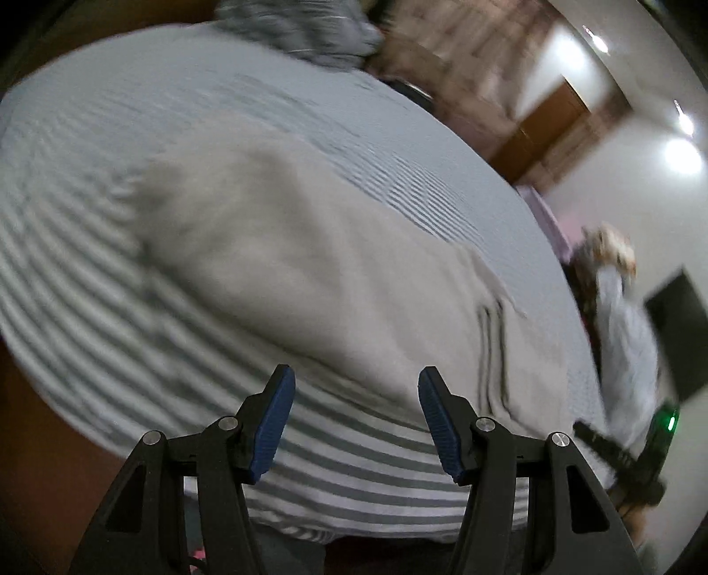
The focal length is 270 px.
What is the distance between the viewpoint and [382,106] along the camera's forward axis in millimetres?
671

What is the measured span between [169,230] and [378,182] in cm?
29.5

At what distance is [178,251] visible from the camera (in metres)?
0.144

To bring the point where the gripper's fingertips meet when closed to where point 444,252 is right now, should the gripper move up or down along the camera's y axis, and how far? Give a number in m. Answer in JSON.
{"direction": "up", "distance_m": 0.093}

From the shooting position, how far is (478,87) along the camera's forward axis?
2.240 metres

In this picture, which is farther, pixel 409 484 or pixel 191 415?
pixel 409 484

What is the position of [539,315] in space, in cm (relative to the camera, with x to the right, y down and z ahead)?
(39.8, 3.5, 48.7)

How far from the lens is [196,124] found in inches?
9.05

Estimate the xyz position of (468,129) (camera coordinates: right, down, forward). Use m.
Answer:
(1.420, -2.110, 2.701)

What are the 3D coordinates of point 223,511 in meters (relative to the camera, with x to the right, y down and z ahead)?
(-0.030, 0.049, 0.042)

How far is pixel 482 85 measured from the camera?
7.227ft

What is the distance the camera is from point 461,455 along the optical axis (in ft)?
0.214

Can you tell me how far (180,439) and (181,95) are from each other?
41.8 centimetres

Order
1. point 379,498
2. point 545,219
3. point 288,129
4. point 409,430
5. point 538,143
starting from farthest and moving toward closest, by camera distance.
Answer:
point 538,143 > point 545,219 > point 288,129 > point 409,430 > point 379,498

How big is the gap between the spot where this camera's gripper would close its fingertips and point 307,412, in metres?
0.062

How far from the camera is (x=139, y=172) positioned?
0.544 ft

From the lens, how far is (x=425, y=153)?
59.4cm

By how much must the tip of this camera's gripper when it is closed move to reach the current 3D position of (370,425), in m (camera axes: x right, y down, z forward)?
(0.012, 0.059, 0.055)

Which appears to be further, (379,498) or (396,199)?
(396,199)

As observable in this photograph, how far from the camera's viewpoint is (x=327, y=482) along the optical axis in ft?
0.476

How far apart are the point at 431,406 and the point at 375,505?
118mm

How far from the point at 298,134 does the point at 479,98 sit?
336.1 cm

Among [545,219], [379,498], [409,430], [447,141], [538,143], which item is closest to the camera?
[379,498]

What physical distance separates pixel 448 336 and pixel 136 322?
266mm

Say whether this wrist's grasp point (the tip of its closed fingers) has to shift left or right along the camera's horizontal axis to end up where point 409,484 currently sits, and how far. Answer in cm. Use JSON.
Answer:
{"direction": "right", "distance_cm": 4.3}

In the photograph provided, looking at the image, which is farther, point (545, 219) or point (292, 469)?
point (545, 219)

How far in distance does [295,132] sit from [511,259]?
20.10 inches
